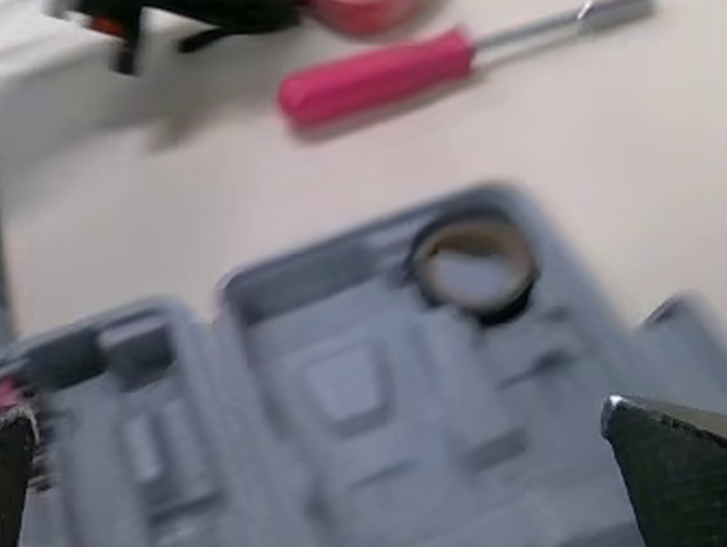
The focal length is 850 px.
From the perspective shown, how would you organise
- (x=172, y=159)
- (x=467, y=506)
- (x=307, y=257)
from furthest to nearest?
(x=172, y=159), (x=307, y=257), (x=467, y=506)

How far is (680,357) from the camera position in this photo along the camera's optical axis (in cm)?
27.2

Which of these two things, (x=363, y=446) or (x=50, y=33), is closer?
(x=363, y=446)

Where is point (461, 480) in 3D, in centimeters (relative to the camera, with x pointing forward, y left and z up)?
(26.4, -3.0, -6.4)

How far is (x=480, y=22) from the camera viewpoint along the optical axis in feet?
1.359

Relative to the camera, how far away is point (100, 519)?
0.850 feet

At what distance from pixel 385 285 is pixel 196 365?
0.075m

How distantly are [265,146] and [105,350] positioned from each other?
0.124 meters

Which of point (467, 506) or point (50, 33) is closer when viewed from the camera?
point (467, 506)

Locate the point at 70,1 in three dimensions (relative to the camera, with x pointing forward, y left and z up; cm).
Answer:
(37.3, 12.9, 12.0)

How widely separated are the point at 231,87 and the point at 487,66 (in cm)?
11.4

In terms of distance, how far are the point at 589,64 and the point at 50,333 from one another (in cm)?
25.4

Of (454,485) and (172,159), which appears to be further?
(172,159)

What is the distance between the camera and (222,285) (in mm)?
301

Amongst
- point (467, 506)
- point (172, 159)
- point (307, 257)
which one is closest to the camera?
point (467, 506)

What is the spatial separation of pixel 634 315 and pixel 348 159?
0.131 m

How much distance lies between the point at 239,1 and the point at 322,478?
235mm

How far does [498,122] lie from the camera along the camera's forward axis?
1.220ft

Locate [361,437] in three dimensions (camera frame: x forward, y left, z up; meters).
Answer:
(0.277, 0.001, -0.053)

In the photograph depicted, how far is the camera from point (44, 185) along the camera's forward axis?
367mm

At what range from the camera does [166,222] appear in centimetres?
34.8

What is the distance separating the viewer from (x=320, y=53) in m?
0.409

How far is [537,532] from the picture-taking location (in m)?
0.247
